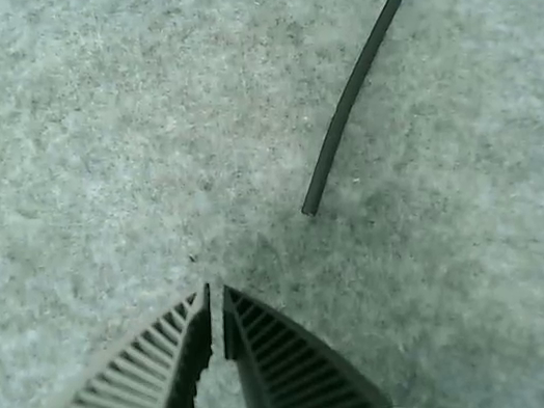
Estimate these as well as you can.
(1) What's the range from the camera to pixel 0,246? Tell me briefly.
Solution: The camera is 16.9 cm from pixel 0,246.
(2) Say the depth of pixel 311,363. Tell me briefly.
Solution: About 9.3 cm from the camera.
(3) Between pixel 311,363 and pixel 64,182, what's the distance? Tell me briefly.
Solution: Roughly 12.5 cm.
